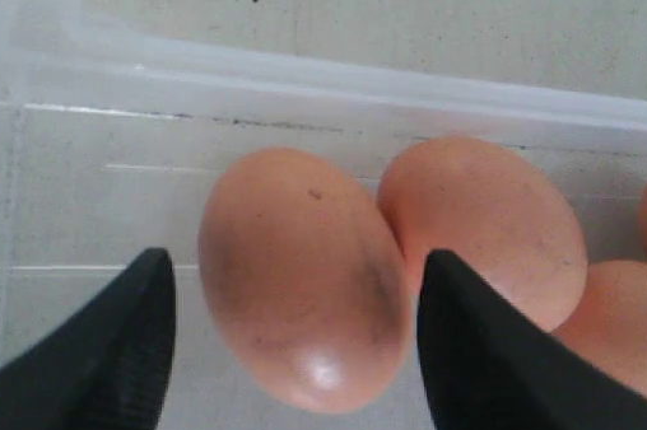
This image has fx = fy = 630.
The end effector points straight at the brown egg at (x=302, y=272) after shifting 0.000 m right and 0.006 m up.
